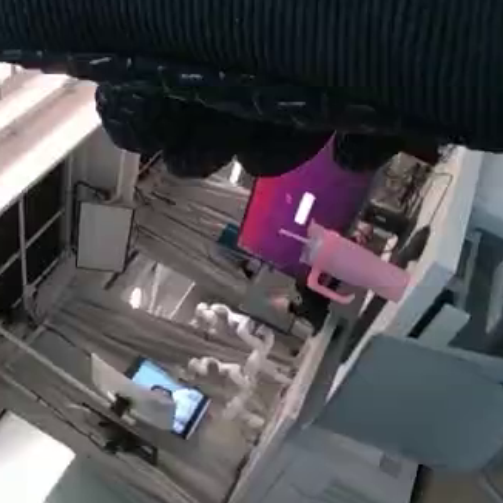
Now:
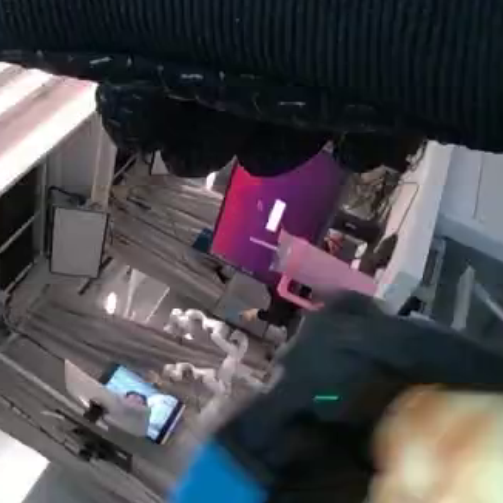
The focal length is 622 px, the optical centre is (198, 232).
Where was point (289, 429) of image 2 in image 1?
moved
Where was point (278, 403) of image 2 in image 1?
moved
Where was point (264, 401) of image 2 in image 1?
moved
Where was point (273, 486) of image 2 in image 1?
moved
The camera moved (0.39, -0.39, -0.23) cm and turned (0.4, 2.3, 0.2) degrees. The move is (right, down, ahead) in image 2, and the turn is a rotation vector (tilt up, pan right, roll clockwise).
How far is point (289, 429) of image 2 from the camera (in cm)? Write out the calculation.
Match in image 1: it moved, so can't triangulate
Depth ≈ 14.6 cm
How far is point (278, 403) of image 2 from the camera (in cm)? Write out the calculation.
Match in image 1: it moved, so can't triangulate
Depth ≈ 14.6 cm
